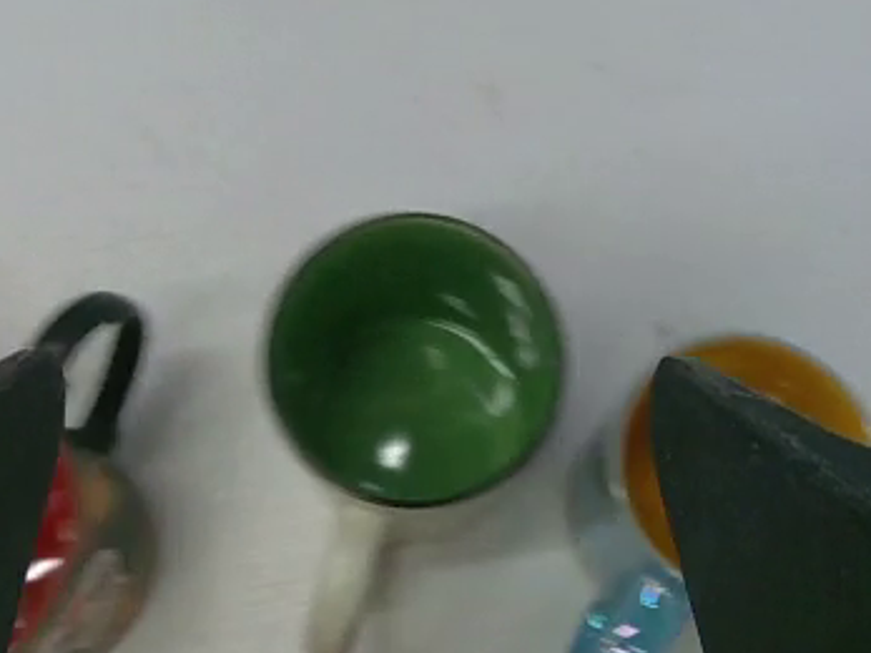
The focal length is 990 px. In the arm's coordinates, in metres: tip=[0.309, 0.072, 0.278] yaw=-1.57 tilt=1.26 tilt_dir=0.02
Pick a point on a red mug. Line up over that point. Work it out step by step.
Red mug: pixel (96, 526)
Where the gripper would land: (396, 532)
Error right in the image ≈ -0.101 m
Error up in the image ≈ 0.002 m
Image right, in the arm's axes = (cos(yaw), sin(yaw)) = (cos(-1.57), sin(-1.57)) = (0.001, -1.000)
Image up, in the arm's axes = (-sin(yaw), cos(yaw)) = (1.000, 0.001)
Move = error right * image right + error up * image up = -0.101 * (0.001, -1.000) + 0.002 * (1.000, 0.001) = (0.002, 0.101) m
Target = tip + move = (0.309, 0.072) + (0.002, 0.101) = (0.311, 0.173) m
Distance to move = sqrt(0.002^2 + 0.101^2) = 0.101 m
Lined up already (within 0.02 m)? 0.101 >= 0.02, so no
